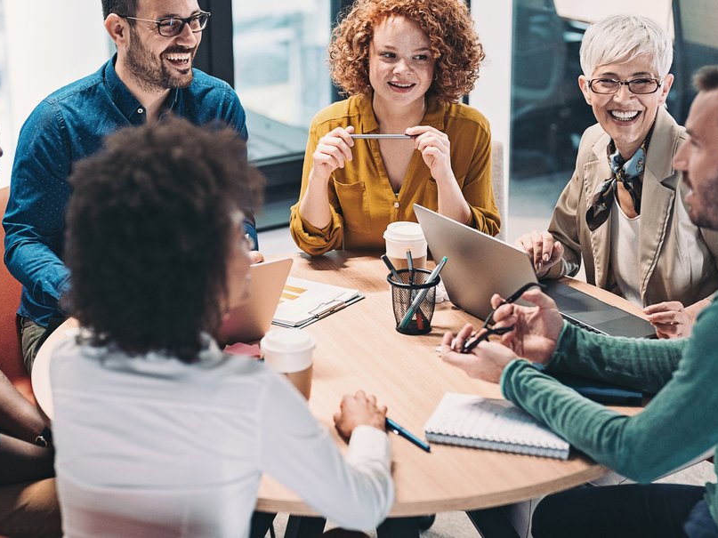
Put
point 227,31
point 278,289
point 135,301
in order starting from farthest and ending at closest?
point 227,31 → point 278,289 → point 135,301

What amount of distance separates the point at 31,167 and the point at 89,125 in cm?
18

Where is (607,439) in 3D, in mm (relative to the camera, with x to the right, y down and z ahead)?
(372, 256, 1544)

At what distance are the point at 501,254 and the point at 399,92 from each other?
84 cm

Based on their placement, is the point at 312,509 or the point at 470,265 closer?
the point at 312,509

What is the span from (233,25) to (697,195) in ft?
8.44

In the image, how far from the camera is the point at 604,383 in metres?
1.84

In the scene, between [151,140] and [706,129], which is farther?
[706,129]

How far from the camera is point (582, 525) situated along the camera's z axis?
1.93m

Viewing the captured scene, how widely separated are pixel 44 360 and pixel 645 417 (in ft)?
3.76

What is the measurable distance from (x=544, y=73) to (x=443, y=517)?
2.31 metres

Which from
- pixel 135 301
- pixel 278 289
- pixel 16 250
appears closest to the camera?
pixel 135 301

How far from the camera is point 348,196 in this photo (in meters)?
2.70

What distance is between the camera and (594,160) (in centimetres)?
258

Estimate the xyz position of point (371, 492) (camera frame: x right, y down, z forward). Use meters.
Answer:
(0.02, 0.31, 1.41)

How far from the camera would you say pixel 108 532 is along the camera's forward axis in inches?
51.8

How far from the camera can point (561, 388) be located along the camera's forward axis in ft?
5.50

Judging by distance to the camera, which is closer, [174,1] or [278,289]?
[278,289]

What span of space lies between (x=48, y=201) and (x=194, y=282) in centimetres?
145

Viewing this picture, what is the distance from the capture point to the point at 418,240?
7.41ft

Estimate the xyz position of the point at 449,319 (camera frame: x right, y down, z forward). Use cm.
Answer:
(20, 11, 221)

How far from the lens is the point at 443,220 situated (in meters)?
2.12

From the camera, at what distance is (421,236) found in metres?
2.26
